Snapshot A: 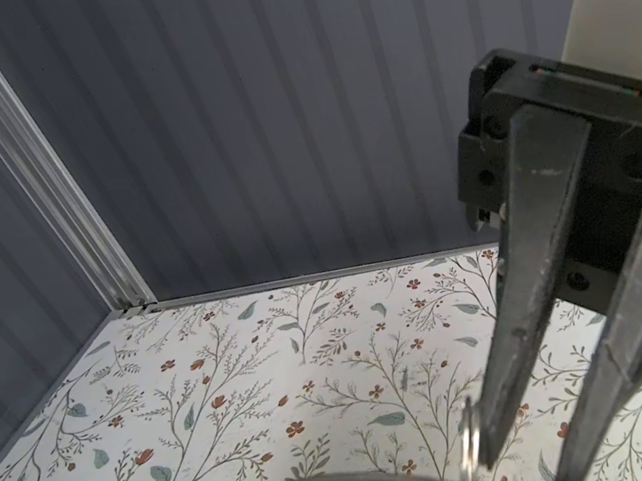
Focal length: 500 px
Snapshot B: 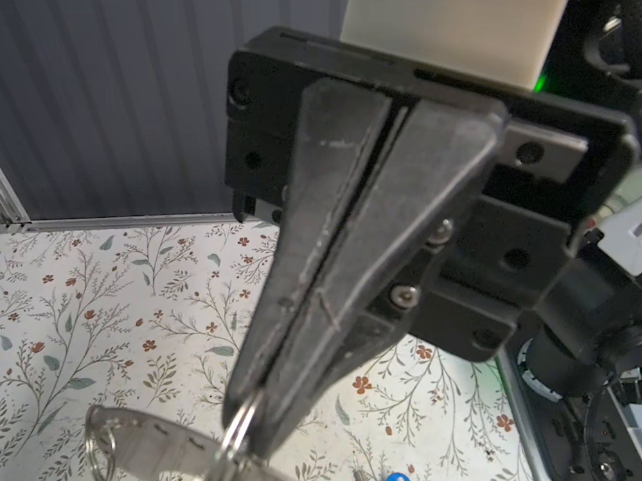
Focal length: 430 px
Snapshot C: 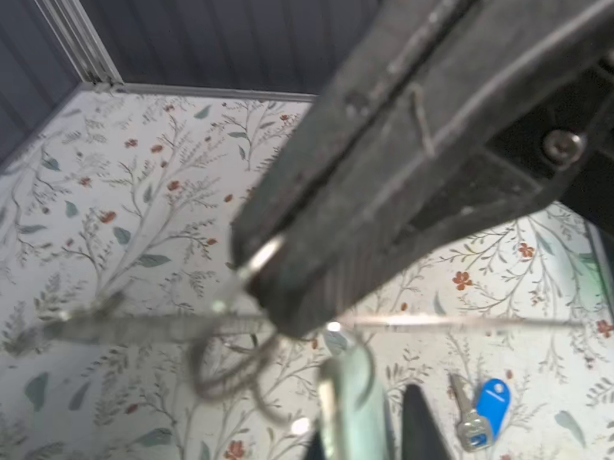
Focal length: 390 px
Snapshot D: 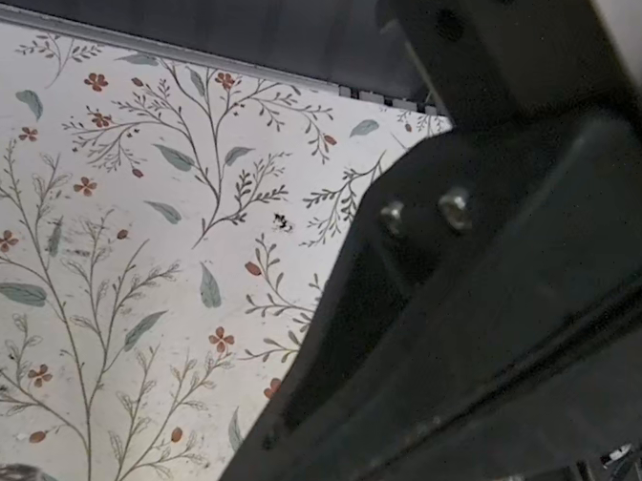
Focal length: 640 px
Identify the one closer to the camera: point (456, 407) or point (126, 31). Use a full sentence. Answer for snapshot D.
In the comparison between point (456, 407) and point (126, 31), the closer to the camera is point (456, 407).
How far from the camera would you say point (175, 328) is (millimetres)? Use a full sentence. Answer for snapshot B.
Point (175, 328) has a depth from the camera of 506 mm.
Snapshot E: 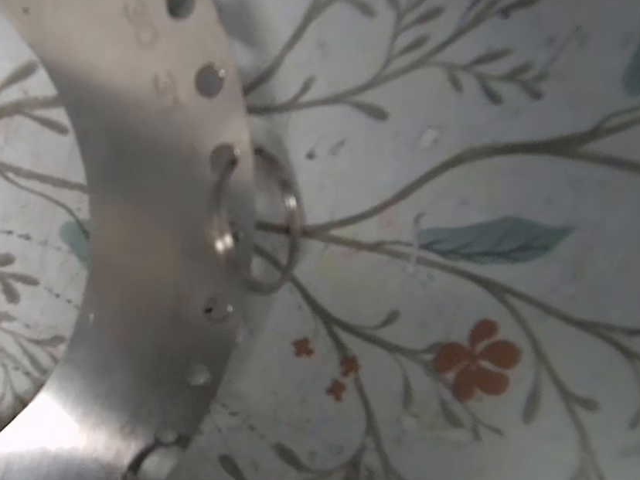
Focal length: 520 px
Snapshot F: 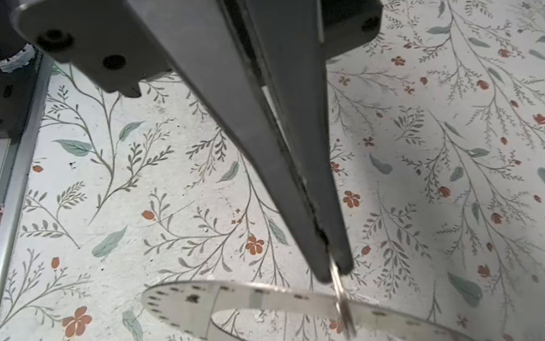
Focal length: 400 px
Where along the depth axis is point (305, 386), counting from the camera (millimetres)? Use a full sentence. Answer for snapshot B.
The depth of point (305, 386) is 80 mm.
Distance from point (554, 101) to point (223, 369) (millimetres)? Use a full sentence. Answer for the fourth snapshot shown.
A straight line from point (223, 369) to point (554, 101) would be 290 mm long.
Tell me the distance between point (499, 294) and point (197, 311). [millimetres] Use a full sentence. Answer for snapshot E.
A string stretched from point (499, 294) to point (197, 311) would measure 59 mm.
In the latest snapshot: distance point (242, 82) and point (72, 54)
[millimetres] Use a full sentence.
In the real scene, point (242, 82) and point (72, 54) are separated by 53 mm, point to point.
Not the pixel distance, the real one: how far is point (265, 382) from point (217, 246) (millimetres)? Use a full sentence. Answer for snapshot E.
The vector from point (265, 382) to point (217, 246) has a length of 28 mm.
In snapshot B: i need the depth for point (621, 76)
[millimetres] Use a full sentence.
The camera is separated from point (621, 76) by 201 mm.
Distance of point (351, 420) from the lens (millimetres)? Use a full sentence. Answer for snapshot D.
The camera sees point (351, 420) at a depth of 94 mm.
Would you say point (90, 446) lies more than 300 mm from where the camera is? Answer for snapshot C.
yes
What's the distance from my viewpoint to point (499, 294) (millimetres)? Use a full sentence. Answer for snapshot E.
In camera coordinates, point (499, 294) has a depth of 118 mm.
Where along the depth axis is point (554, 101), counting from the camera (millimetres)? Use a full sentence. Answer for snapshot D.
The depth at point (554, 101) is 102 mm.
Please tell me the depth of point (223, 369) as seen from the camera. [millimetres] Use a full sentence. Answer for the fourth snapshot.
Point (223, 369) appears at a camera distance of 362 mm.
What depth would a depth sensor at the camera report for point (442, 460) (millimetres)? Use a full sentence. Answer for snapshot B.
Point (442, 460) has a depth from the camera of 416 mm.
